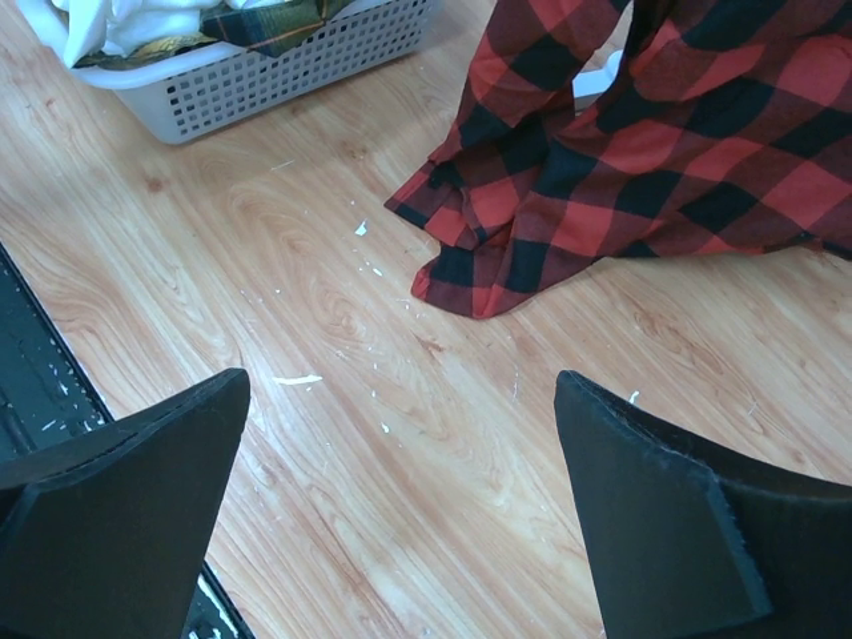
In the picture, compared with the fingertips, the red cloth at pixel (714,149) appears higher.
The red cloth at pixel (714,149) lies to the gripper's right.
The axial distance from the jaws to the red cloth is 24.7 cm.
